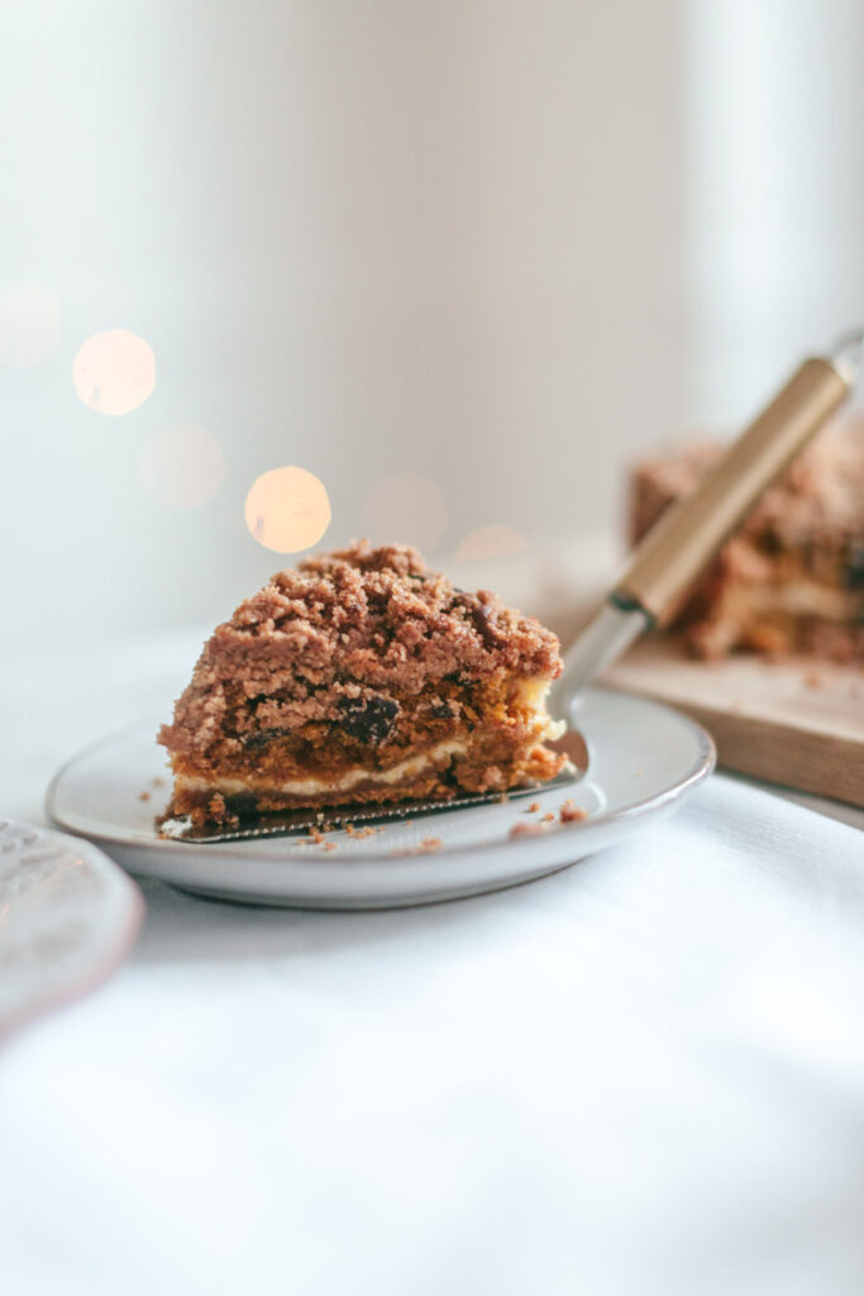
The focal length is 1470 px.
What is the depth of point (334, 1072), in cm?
32.9
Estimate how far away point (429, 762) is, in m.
0.433
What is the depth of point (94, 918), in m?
0.321
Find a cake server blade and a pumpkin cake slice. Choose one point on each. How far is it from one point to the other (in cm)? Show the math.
Cake server blade: pixel (373, 811), depth ~ 42.0 cm
Pumpkin cake slice: pixel (361, 695), depth ~ 42.2 cm
Gap in the image plane ~ 3.3 cm
Depth gap = 42.2 - 42.0 = 0.2 cm
Distance = sqrt(gap in the image plane**2 + depth gap**2) = sqrt(3.3**2 + 0.2**2) = 3.3 cm
